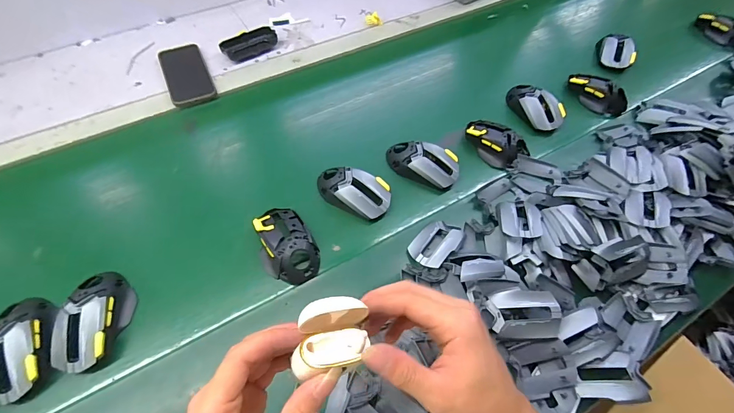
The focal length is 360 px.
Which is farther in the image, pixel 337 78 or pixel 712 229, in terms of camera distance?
pixel 337 78

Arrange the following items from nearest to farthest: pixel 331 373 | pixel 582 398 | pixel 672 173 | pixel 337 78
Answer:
pixel 331 373
pixel 582 398
pixel 672 173
pixel 337 78

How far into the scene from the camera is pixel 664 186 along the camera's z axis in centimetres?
54.2

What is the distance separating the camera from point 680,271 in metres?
0.477

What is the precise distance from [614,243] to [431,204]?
0.828 ft

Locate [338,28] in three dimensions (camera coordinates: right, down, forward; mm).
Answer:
(-62, -383, 783)

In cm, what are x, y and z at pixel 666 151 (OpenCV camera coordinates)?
(48.2, -8.9, 58.6)

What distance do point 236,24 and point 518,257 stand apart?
0.727 meters

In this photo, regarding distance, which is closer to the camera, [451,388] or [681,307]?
[451,388]

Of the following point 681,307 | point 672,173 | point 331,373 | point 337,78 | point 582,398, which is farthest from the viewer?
point 337,78

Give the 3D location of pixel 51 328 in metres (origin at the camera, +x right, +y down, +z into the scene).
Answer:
(-0.368, 0.142, 0.425)

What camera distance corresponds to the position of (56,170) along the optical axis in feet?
1.865

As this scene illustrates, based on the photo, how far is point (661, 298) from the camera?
0.483m

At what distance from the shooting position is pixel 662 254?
498mm

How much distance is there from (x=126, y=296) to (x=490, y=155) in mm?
567

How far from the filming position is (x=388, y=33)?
0.759 metres

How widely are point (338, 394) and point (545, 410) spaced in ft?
0.765

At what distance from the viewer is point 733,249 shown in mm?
526

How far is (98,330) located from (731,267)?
825 mm

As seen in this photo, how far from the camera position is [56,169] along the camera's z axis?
22.41 inches

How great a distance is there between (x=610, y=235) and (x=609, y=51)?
471 millimetres

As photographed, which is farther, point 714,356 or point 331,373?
point 714,356

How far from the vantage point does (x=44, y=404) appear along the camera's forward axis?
0.400 metres
